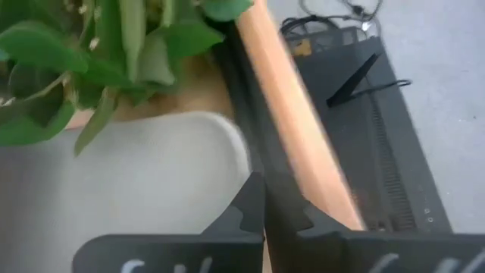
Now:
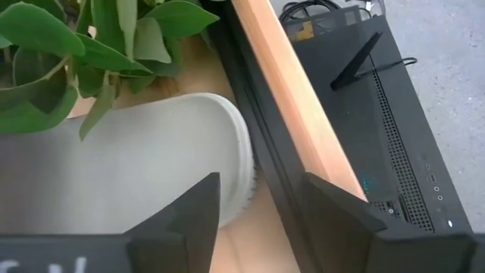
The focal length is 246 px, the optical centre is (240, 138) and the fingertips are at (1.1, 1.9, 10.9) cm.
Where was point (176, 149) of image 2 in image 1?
[172, 167]
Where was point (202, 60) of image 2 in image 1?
[204, 77]
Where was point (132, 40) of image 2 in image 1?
[136, 61]
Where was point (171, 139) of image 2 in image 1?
[167, 157]
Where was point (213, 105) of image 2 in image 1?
[212, 124]
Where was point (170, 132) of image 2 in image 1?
[166, 149]
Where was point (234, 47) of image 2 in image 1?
[236, 63]
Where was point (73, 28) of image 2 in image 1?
[76, 42]
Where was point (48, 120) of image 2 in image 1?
[43, 133]
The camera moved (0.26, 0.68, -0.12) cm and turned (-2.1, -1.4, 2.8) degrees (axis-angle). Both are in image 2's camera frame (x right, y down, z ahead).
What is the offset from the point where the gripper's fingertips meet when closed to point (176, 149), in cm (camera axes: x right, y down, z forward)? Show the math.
Match in image 1: (172, 167)
Lens distortion: small
Corrected for the turn = (172, 167) rotated by (2.1, 1.4, -2.8) degrees = (180, 161)
Disparity in y = 161 - 149 = 12 px
Pixels from centre = 161 - 138 = 23 px
Depth = (focal length * move down - pixels from centre * move ahead) / disparity = (246 * 0.68 - 23 * (-0.12)) / 12 = (167.28 - (-2.76)) / 12 = 170.04 / 12 = 14.2 cm
Right of the camera = (x - centre x) * depth / focal length = (176 - 240) * 14.2 / 246 = -3.7 cm
Down from the camera = (y - centre y) * depth / focal length = (149 - 138) * 14.2 / 246 = 0.6 cm
Offset = (right, down, depth) - fingertips = (-3.7, 0.6, 14.2) - (1.1, 1.9, 10.9) = (-4.8, -1.3, 3.3) cm
Is that point where the fingertips would close? no
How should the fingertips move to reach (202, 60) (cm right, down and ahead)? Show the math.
Match in image 1: (204, 77)
Lens distortion: small
Corrected for the turn = (204, 77) rotated by (2.1, 1.4, -2.8) degrees = (207, 69)
Disparity in y = 69 - 60 = 9 px, too small to triangulate
Depth by eye ≈ 16.9 cm
Right of the camera = (x - centre x) * depth / focal length = (202 - 240) * 16.9 / 246 = -2.6 cm
Down from the camera = (y - centre y) * depth / focal length = (60 - 138) * 16.9 / 246 = -5.4 cm
Offset = (right, down, depth) - fingertips = (-2.6, -5.4, 16.9) - (1.1, 1.9, 10.9) = (-3.7, -7.3, 6.0) cm
Is that point where the fingertips would close? no
